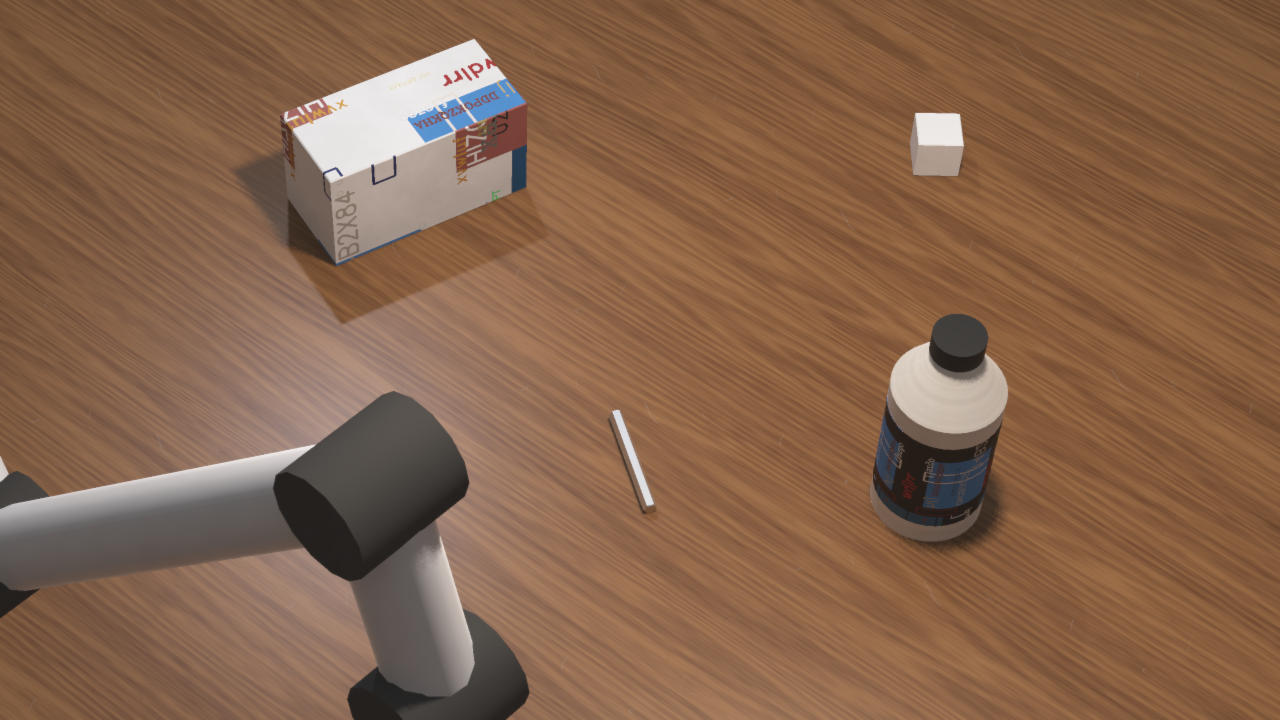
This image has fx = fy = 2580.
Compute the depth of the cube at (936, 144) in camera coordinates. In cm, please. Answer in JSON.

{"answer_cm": 162}

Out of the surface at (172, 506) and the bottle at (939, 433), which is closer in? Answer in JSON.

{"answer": "surface at (172, 506)"}

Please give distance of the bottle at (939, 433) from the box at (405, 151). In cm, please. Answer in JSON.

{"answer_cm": 37}

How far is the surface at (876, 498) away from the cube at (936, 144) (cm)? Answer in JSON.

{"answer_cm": 27}

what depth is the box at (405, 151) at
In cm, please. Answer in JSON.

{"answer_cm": 153}

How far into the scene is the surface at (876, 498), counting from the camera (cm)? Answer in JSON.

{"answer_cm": 146}

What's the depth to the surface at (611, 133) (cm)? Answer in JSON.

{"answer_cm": 165}

